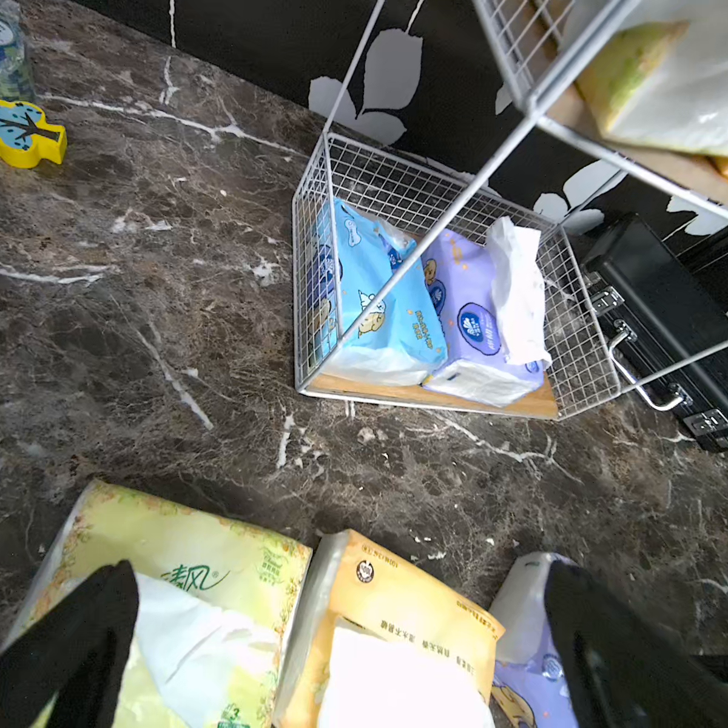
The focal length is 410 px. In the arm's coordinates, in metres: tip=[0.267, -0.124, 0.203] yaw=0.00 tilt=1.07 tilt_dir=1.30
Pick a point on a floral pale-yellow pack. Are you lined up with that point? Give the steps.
Floral pale-yellow pack: at (232, 562)
Spot straight below the gripper: (227, 600)
Gap right in the image ≈ 0.000 m
Gap up in the image ≈ 0.015 m
Image right, in the arm's axes = (cos(yaw), sin(yaw)) = (cos(0.00), sin(0.00)) = (1.000, 0.000)
Image up, in the arm's axes = (-sin(yaw), cos(yaw)) = (0.000, 1.000)
Move = gap right × image right + gap up × image up = 0.000 × (1.000, 0.000) + 0.015 × (0.000, 1.000) = (0.000, 0.015) m
Target = tip + move = (0.267, -0.124) + (0.000, 0.015) = (0.267, -0.109) m
Length of the move = √(0.000² + 0.015²) = 0.015 m
Lined up (within 0.02 m)? 0.015 < 0.02, so yes
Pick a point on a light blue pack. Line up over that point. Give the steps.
Light blue pack: at (397, 350)
Spot straight below the gripper: (227, 600)
Gap right in the image ≈ 0.097 m
Gap up in the image ≈ 0.150 m
Image right, in the arm's axes = (cos(yaw), sin(yaw)) = (cos(0.00), sin(0.00)) = (1.000, 0.000)
Image up, in the arm's axes = (-sin(yaw), cos(yaw)) = (0.000, 1.000)
Move = gap right × image right + gap up × image up = 0.097 × (1.000, 0.000) + 0.150 × (0.000, 1.000) = (0.097, 0.150) m
Target = tip + move = (0.267, -0.124) + (0.097, 0.150) = (0.364, 0.026) m
Length of the move = √(0.097² + 0.150²) = 0.179 m
Lined up already (within 0.02 m)? 0.179 ≥ 0.02, so no
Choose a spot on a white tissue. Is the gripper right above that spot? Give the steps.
White tissue: at (519, 284)
Spot straight below the gripper: (227, 600)
Gap right in the image ≈ 0.203 m
Gap up in the image ≈ 0.221 m
Image right, in the arm's axes = (cos(yaw), sin(yaw)) = (cos(0.00), sin(0.00)) = (1.000, 0.000)
Image up, in the arm's axes = (-sin(yaw), cos(yaw)) = (0.000, 1.000)
Move = gap right × image right + gap up × image up = 0.203 × (1.000, 0.000) + 0.221 × (0.000, 1.000) = (0.203, 0.221) m
Target = tip + move = (0.267, -0.124) + (0.203, 0.221) = (0.470, 0.097) m
Length of the move = √(0.203² + 0.221²) = 0.300 m
Lined up (within 0.02 m)? 0.300 ≥ 0.02, so no
